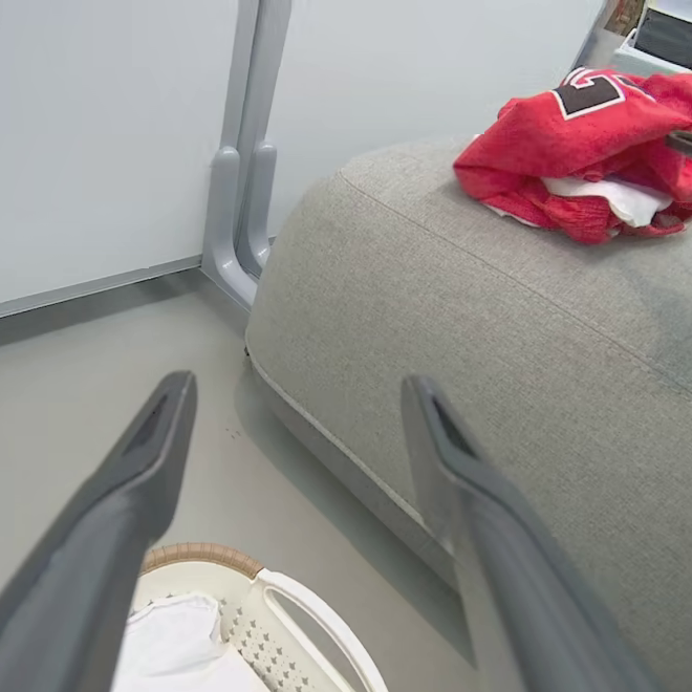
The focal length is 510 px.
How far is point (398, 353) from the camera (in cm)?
40.6
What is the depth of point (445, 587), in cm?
53.5
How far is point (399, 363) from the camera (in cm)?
40.6
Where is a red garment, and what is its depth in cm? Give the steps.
Location: (588, 129)
Edges: (580, 68), (603, 242)
Size in pixels = √((603 − 580)² + (242 − 68)²) = 176 px
True size ≈ 11.9 cm
Distance = focal length × true size ÷ size in pixels = 510 × 11.9 ÷ 176 = 34.5 cm
